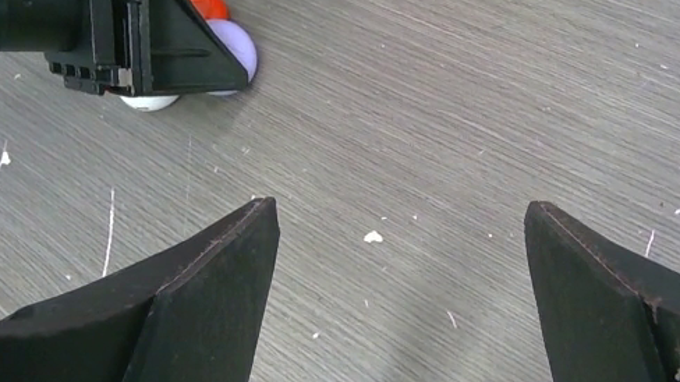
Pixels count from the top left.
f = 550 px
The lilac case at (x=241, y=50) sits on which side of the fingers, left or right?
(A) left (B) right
(A) left

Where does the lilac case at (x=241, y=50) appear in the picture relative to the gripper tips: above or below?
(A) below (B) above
(B) above

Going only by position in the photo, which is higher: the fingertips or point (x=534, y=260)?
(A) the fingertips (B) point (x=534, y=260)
(A) the fingertips

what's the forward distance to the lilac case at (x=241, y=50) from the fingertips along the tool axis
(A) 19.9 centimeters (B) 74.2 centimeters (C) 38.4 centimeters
(A) 19.9 centimeters

